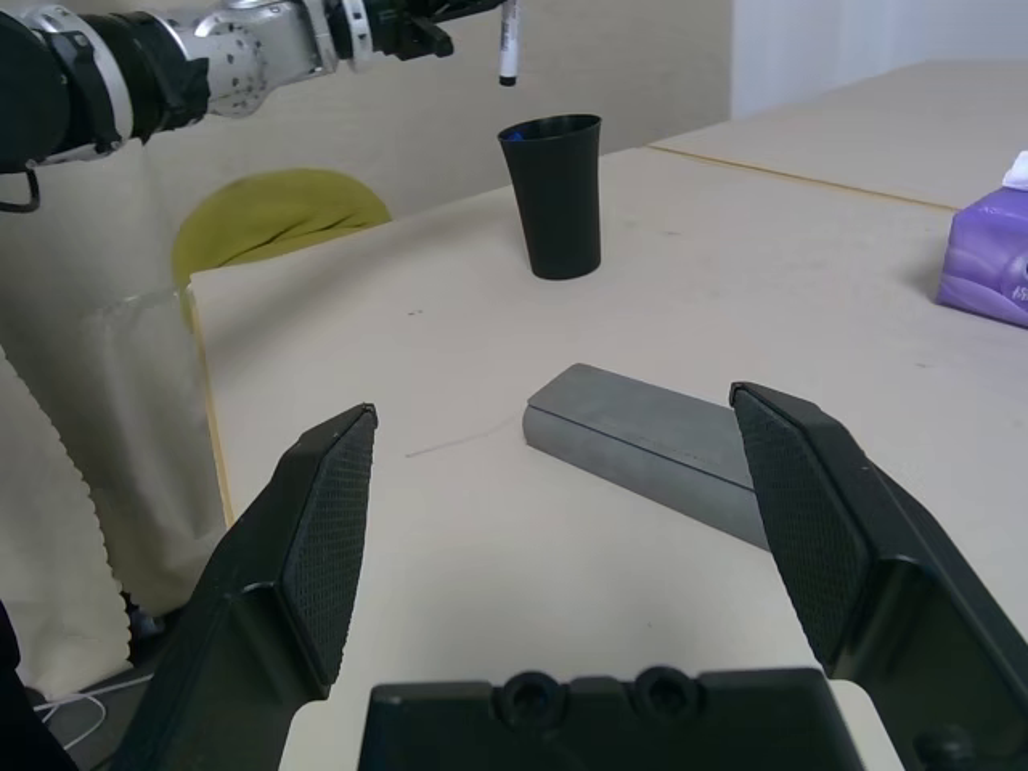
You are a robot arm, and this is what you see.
Q: If x were measured rightward from the left edge, which of the purple tissue box @ (987, 256) and the image centre would have the higher x, the centre or the object?
A: the object
Q: Compared with panning left, does panning the camera right carry less or more chance of the purple tissue box @ (987, 256) blocking the middle of the view?
A: more
